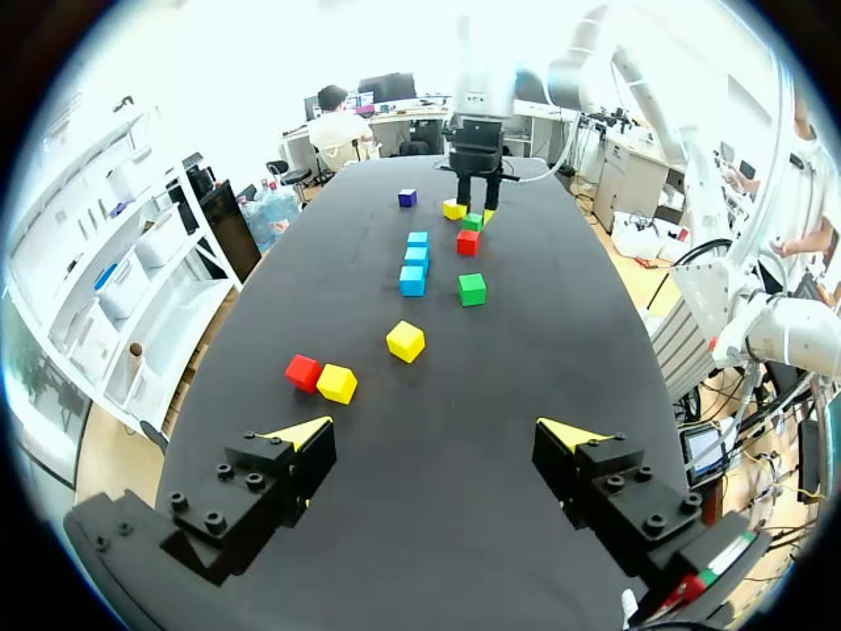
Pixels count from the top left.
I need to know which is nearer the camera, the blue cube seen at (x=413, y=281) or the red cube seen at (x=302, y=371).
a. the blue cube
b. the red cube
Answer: b
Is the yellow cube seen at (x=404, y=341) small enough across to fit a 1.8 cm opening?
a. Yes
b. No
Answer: b
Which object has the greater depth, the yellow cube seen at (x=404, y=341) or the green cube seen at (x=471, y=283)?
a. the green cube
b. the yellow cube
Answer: a
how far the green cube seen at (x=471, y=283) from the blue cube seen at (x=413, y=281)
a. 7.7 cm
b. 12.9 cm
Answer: a
